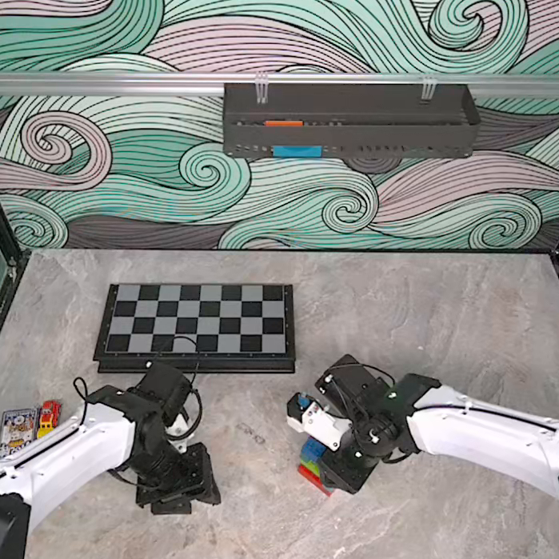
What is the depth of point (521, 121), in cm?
104.6
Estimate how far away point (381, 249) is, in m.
1.266
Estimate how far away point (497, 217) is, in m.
1.221
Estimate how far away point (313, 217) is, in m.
1.220
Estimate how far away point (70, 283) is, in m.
1.185
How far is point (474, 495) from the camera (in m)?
0.896
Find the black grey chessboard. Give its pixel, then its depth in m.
(220, 328), 1.061 m
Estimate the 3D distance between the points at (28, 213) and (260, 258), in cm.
49.1
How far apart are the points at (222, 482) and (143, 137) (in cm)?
62.8
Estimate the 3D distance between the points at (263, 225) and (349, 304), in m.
0.247
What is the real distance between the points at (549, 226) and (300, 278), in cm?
54.7
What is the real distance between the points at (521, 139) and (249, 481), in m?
0.784
